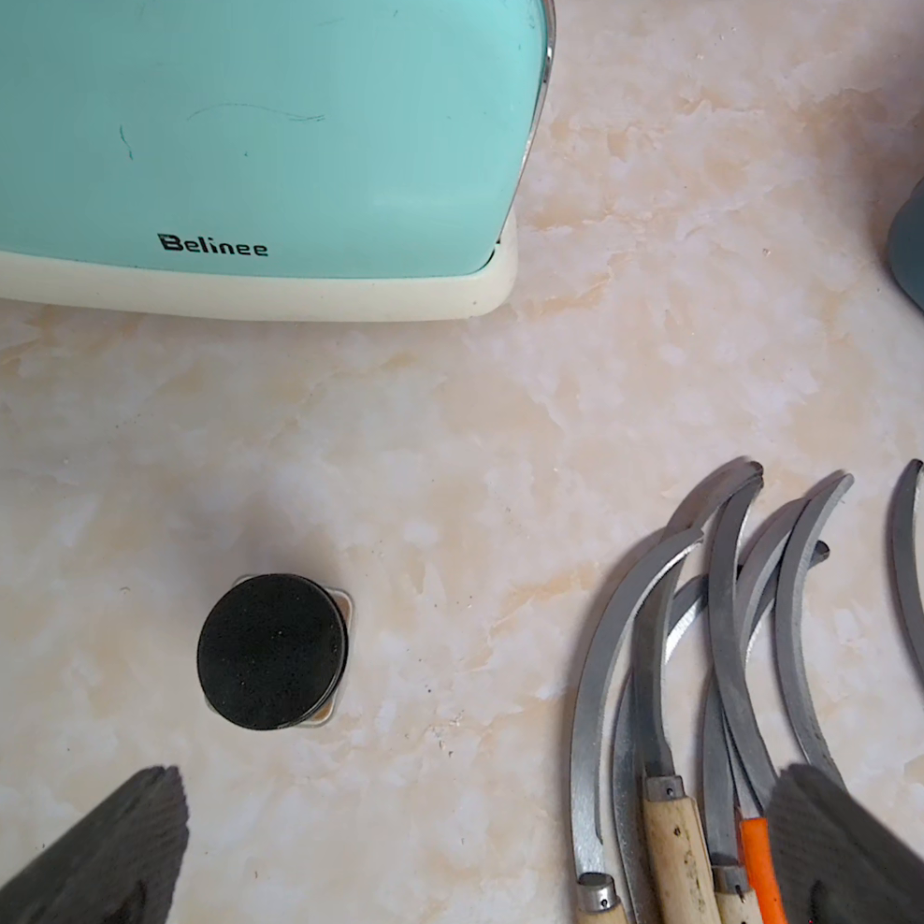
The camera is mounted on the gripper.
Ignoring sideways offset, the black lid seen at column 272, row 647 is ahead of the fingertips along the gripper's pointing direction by 0.077 m.
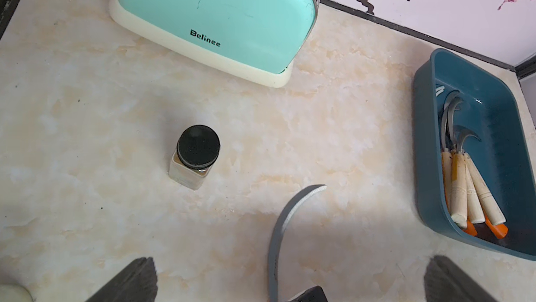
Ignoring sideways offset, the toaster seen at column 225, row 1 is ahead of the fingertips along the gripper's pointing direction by 0.293 m.
